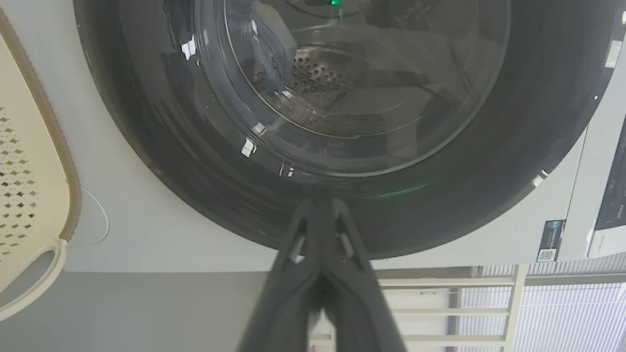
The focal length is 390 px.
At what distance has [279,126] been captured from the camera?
432mm

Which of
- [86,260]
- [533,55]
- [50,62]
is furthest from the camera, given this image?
[86,260]

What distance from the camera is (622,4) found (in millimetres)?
291

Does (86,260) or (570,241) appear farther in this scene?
(86,260)

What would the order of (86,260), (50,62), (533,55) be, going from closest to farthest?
(533,55) < (50,62) < (86,260)

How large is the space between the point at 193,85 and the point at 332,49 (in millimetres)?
143

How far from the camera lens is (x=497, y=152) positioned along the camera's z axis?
1.250 feet

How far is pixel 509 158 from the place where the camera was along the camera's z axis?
0.38 m

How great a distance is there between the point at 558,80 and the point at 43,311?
0.71 metres

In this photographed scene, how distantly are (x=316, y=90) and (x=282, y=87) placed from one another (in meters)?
0.04

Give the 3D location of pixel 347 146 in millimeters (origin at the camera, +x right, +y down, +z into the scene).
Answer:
(41, -32, 429)

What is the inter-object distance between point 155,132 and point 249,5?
15.6cm

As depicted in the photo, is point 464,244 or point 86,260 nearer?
point 464,244

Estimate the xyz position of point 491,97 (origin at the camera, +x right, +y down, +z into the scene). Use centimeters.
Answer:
(17.6, -7.7, 36.9)

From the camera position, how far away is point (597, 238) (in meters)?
0.46

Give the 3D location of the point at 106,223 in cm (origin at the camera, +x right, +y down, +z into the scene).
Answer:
(-26.8, 6.3, 52.3)

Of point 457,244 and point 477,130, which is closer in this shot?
point 477,130

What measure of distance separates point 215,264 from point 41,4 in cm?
35.5

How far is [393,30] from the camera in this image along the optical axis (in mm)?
372

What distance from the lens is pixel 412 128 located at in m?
0.41

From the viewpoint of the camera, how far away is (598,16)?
29.8 cm

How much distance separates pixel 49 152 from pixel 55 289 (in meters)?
0.27

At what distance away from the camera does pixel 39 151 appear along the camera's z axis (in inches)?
17.33
